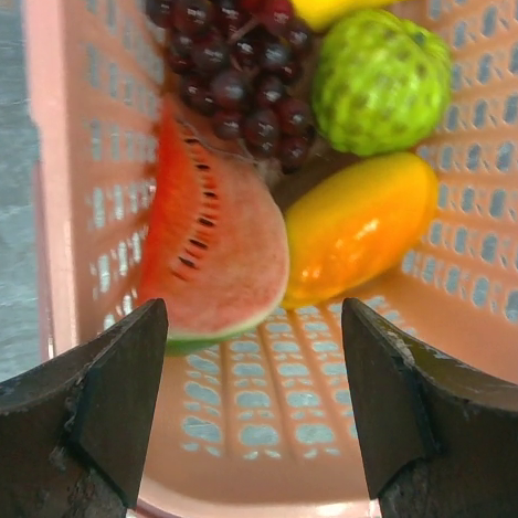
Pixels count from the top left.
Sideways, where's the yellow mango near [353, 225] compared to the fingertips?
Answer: 53 millimetres right.
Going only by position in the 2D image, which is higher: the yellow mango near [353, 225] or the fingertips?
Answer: The yellow mango near [353, 225].
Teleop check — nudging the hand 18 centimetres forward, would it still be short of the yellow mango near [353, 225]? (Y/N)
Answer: N.
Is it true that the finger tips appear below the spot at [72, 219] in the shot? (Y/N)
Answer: Y.
